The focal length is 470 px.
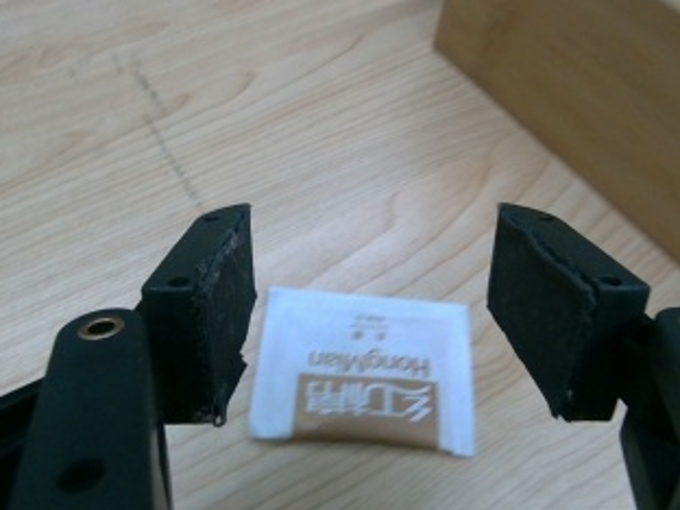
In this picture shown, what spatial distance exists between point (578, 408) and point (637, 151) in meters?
0.134

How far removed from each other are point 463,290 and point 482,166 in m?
0.062

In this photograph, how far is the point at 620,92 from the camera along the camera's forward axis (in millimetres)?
169

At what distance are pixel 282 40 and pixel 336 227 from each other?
4.67 inches

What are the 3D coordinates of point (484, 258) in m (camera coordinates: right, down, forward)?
(0.054, 0.001, 0.176)

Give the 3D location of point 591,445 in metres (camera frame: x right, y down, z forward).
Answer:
(0.077, 0.058, 0.143)

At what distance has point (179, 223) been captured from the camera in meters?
0.176

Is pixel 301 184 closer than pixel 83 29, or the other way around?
pixel 301 184

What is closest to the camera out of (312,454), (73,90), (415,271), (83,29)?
(312,454)

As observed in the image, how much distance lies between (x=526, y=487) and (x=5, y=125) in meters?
0.237

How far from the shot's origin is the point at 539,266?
0.085m

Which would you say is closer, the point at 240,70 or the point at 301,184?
the point at 301,184

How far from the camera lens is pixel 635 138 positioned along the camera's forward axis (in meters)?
0.172

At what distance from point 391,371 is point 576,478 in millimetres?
62

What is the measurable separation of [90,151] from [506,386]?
0.181 meters

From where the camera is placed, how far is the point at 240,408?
0.142 metres

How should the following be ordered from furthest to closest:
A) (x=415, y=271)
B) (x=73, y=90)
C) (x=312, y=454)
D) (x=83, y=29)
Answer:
(x=83, y=29)
(x=73, y=90)
(x=415, y=271)
(x=312, y=454)

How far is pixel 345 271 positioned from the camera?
17.0cm

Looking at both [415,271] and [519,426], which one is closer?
[519,426]

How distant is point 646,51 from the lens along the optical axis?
0.155 m

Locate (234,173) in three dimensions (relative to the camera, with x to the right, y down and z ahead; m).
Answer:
(-0.043, -0.033, 0.190)

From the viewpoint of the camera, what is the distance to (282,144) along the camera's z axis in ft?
0.657

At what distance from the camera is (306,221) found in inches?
7.09
